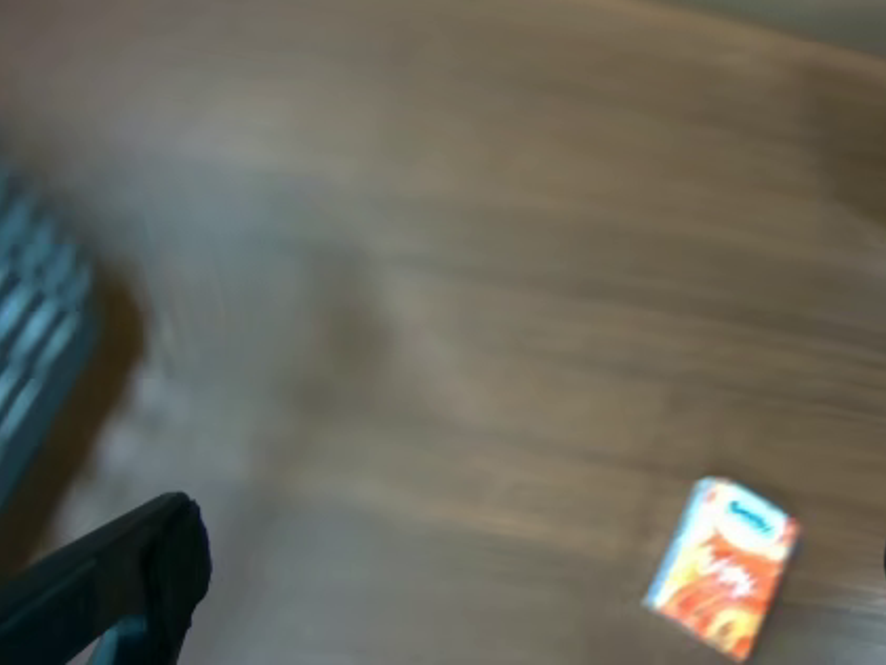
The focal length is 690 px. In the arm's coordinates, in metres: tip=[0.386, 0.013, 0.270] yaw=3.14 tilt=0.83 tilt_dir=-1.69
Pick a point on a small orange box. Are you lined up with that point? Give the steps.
Small orange box: pixel (712, 590)
Going straight down, the gripper lands at: (476, 544)
Offset right in the image: about 0.118 m
Offset up in the image: about -0.021 m
Image right, in the arm's axes = (cos(yaw), sin(yaw)) = (cos(3.14), sin(3.14)) = (-1.000, 0.002)
Image up, in the arm's axes = (-sin(yaw), cos(yaw)) = (-0.002, -1.000)
Move = offset right * image right + offset up * image up = 0.118 * (-1.000, 0.002) + (-0.021) * (-0.002, -1.000) = (-0.118, 0.021) m
Goal = tip + move = (0.386, 0.013) + (-0.118, 0.021) = (0.268, 0.034) m
Length of the move = sqrt((-0.118)^2 + 0.021^2) = 0.120 m
Lined up (within 0.02 m)? 0.120 >= 0.02, so no
